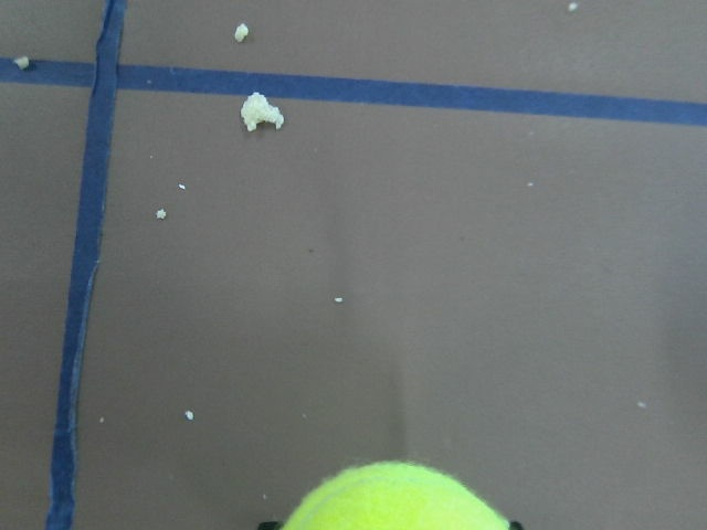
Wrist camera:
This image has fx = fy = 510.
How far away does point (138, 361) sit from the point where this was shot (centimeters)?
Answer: 20.7cm
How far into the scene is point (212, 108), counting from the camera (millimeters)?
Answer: 216mm
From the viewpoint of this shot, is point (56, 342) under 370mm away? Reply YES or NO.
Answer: YES
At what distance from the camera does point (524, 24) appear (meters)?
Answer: 0.223m
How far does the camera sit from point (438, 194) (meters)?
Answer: 0.217m
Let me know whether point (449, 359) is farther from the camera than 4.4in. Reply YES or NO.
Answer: YES
